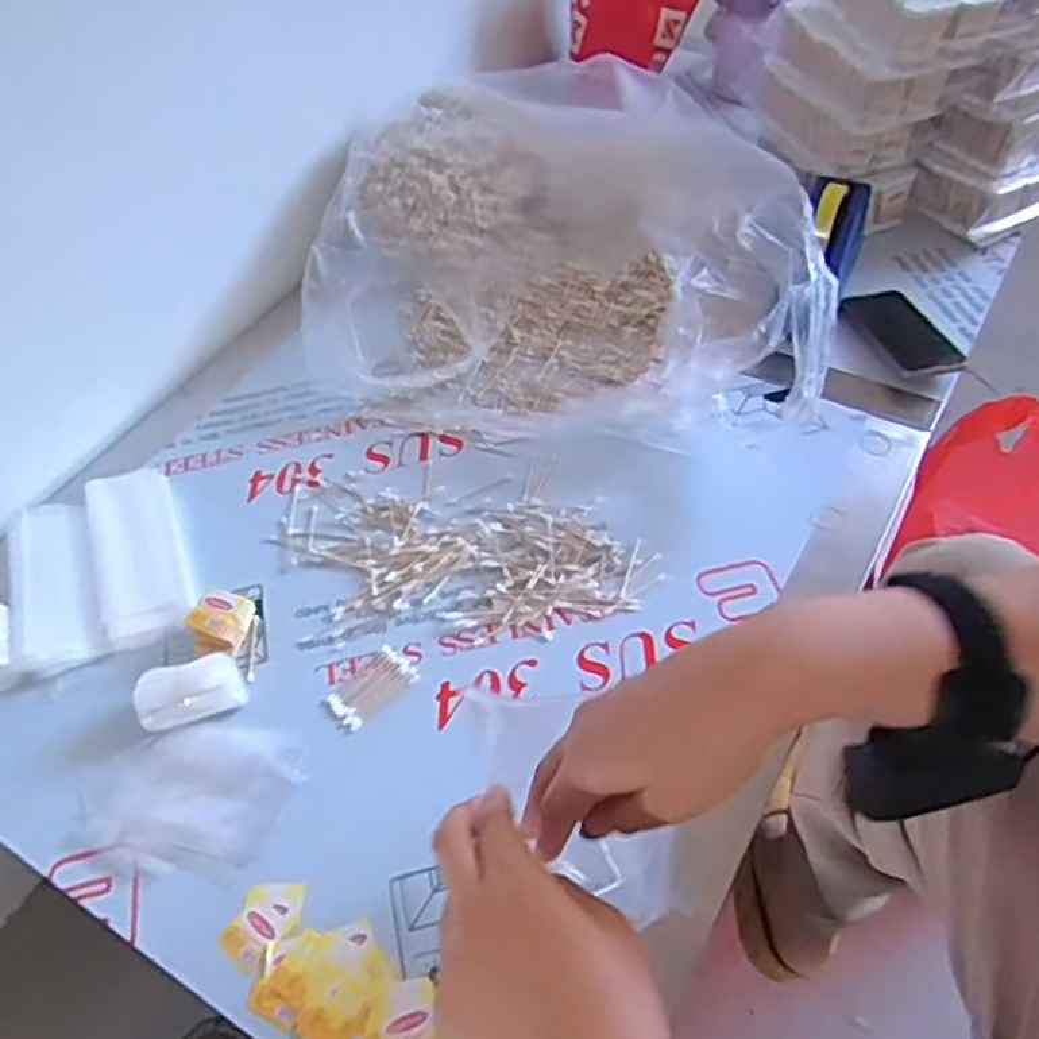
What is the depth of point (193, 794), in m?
0.730
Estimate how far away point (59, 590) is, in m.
0.839
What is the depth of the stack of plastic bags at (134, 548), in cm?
88.9
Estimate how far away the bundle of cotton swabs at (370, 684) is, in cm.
78.0
